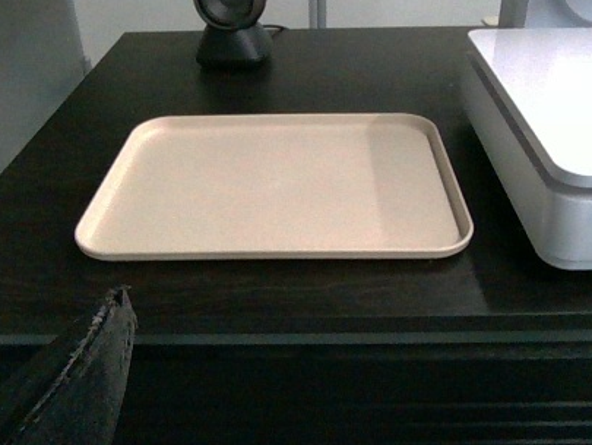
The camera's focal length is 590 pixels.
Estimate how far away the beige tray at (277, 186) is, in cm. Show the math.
Real size ≈ 29.9 cm
Edges: (99, 188), (456, 185)
Size in the image = sqrt((456 - 99)^2 + (188 - 185)^2) = 357 px
Distance from the camera = focal length * real size / size in the image = 590 * 29.9 / 357 = 49.4 cm
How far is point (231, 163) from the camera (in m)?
0.547
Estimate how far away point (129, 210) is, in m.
0.485
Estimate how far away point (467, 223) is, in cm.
44.4
